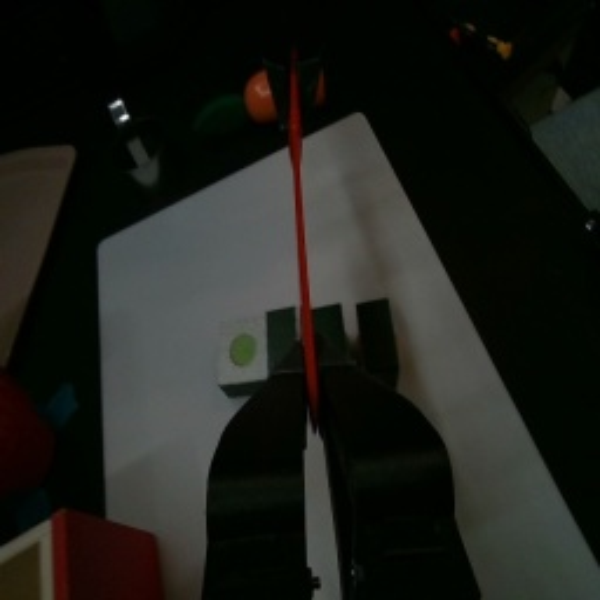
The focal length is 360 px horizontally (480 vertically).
### The point at column 165, row 214 or the point at column 416, row 439, farther from camera?
The point at column 165, row 214.

### Depth of the point at column 144, row 151 from the viewer?
Approximately 39.7 cm.

### how about the point at column 498, row 444, is it farther than 10 cm from the camera
Return a boolean.
True

